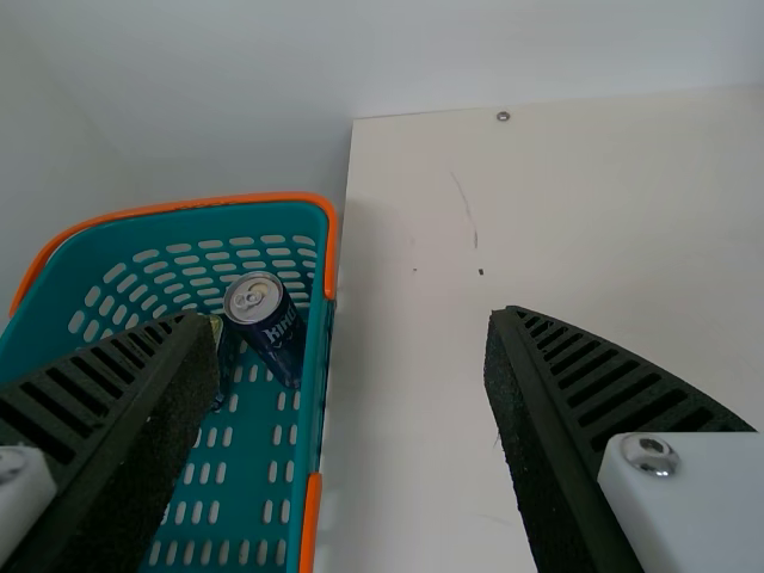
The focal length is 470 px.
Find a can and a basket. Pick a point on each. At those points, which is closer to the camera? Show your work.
Can: at (260, 310), depth: about 40.3 cm
Basket: at (123, 269), depth: about 47.7 cm
Comparison: 40.3 < 47.7
Closer: can
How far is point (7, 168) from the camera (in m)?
0.470
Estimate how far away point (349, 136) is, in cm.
56.6
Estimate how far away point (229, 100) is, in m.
0.530
